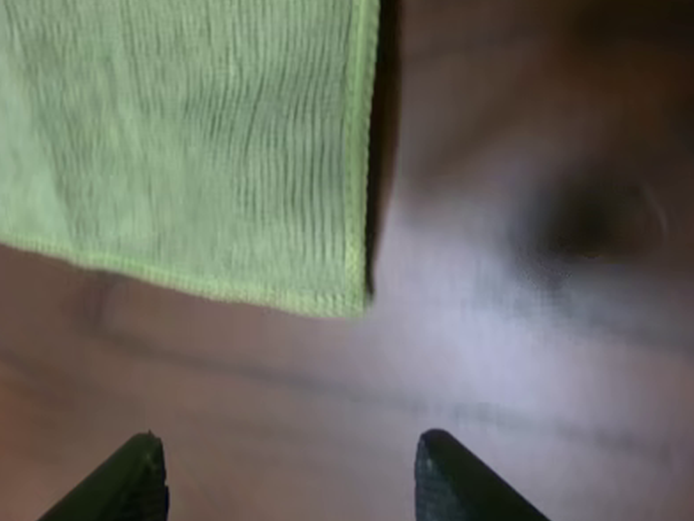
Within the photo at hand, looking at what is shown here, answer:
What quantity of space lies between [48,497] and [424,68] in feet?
0.848

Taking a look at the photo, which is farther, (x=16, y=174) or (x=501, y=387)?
(x=16, y=174)

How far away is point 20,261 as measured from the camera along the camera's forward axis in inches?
7.31

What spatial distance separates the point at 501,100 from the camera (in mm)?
104

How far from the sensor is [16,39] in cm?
14.3

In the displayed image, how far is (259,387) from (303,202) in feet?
0.198

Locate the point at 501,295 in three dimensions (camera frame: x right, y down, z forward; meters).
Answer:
(0.030, 0.007, 0.119)

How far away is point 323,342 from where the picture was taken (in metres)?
0.143

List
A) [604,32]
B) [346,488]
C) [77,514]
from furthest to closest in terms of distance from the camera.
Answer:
[346,488]
[604,32]
[77,514]

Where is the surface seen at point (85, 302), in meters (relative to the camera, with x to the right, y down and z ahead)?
(-0.085, 0.014, 0.179)

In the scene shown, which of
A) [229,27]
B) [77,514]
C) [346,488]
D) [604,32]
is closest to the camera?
[77,514]

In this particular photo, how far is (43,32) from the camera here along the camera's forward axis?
13.9 cm

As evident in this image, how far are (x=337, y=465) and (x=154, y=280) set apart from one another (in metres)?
0.073

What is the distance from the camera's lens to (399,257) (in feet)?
0.409

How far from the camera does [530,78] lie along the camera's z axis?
101 mm

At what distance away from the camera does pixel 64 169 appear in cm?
15.7

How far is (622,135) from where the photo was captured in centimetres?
9.9

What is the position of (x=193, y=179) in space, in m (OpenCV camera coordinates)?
(-0.038, -0.020, 0.138)

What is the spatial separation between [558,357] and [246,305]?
7.5 centimetres

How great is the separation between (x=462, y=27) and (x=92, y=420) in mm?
186

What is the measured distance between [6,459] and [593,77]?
0.289 meters

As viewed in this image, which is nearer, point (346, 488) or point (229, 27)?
point (229, 27)

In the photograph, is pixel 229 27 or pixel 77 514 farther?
pixel 229 27
